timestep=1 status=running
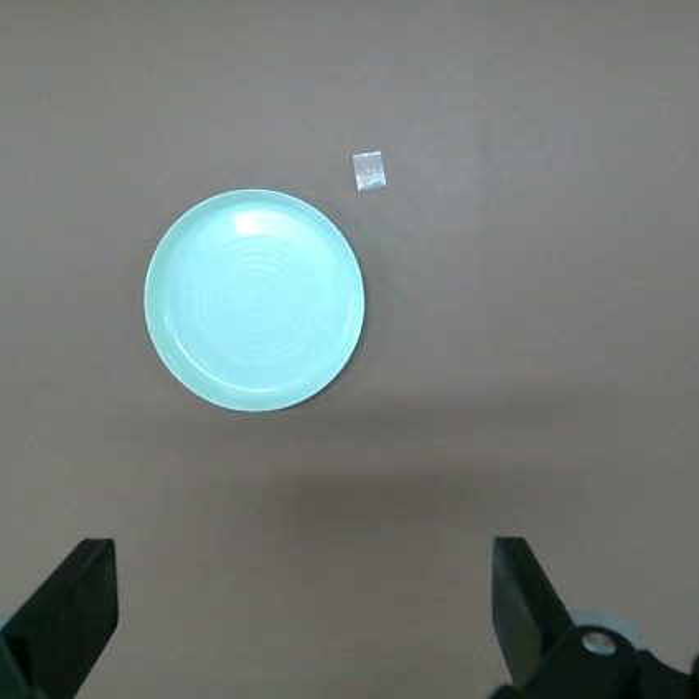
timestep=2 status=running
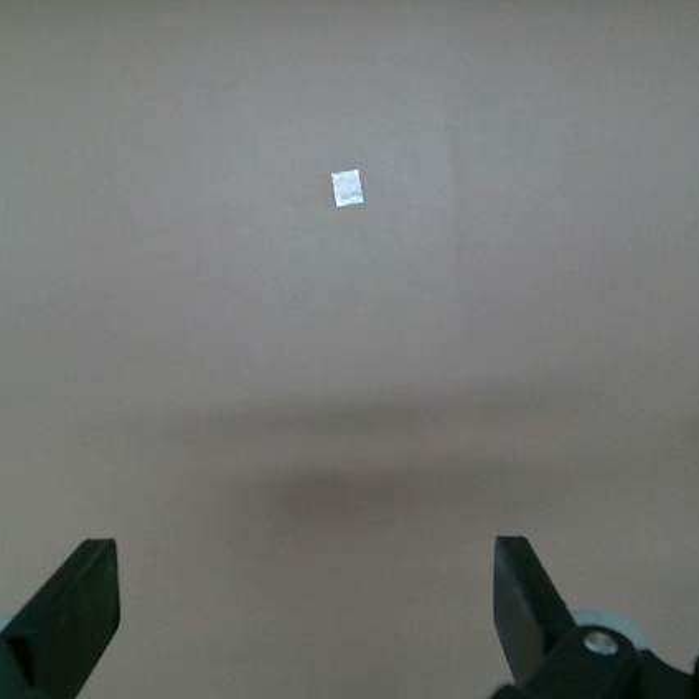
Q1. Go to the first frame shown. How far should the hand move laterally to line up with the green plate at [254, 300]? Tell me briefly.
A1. Approximately 68 mm left.

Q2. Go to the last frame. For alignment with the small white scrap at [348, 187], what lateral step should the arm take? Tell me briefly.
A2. Something like 12 mm right.

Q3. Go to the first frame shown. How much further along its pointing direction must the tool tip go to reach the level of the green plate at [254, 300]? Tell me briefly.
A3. Roughly 383 mm ahead of the tips.

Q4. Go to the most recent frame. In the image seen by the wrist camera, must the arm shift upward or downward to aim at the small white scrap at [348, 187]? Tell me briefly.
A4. The answer is up.

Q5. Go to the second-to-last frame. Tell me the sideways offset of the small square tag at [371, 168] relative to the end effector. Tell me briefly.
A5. Something like 31 mm right.

